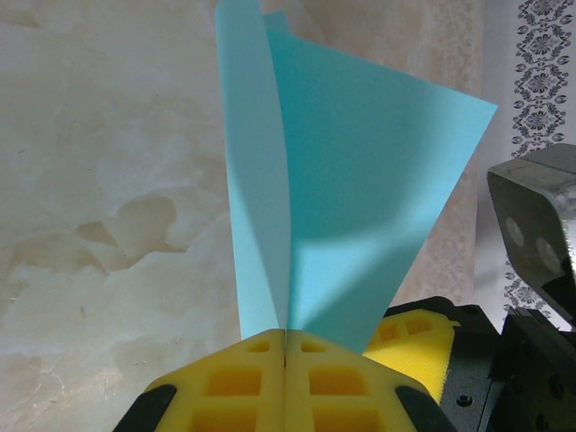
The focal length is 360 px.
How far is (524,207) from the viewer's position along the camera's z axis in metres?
0.094

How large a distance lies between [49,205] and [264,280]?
0.076 metres

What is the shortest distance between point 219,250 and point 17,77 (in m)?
0.101

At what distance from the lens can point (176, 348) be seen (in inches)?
6.20

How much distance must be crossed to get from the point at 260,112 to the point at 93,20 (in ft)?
0.255

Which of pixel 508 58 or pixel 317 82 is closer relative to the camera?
pixel 317 82

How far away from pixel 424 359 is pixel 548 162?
83mm

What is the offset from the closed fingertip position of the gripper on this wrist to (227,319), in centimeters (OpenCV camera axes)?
(-2.9, 1.7, 8.6)

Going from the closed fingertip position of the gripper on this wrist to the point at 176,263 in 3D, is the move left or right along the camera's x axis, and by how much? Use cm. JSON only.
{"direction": "left", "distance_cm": 4.7}

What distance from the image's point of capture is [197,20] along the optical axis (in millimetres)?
155

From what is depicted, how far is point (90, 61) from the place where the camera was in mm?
123

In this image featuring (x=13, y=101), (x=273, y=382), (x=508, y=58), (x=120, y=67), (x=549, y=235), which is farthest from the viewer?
(x=508, y=58)

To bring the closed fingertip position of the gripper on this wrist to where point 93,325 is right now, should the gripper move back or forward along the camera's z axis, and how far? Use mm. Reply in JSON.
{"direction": "forward", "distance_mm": 36}

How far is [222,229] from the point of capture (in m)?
0.174

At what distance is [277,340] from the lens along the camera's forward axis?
84 mm

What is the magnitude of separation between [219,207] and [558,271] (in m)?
0.131

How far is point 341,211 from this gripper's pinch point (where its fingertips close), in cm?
4.0

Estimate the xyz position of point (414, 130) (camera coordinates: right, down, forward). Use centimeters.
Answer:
(3.7, -2.4, 9.8)

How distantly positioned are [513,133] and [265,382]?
692 mm

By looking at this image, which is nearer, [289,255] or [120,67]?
[289,255]

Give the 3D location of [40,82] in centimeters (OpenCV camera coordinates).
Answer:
(-7.8, -4.4, 11.2)

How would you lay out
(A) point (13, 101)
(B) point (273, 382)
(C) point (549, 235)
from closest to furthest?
(B) point (273, 382), (C) point (549, 235), (A) point (13, 101)

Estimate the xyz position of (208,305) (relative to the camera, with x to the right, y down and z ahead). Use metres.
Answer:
(-0.035, 0.041, 0.170)

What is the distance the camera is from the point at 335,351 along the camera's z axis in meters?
0.078

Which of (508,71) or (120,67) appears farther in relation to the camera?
(508,71)

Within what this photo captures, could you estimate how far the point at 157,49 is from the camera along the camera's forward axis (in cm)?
14.2

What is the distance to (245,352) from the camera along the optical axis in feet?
0.256
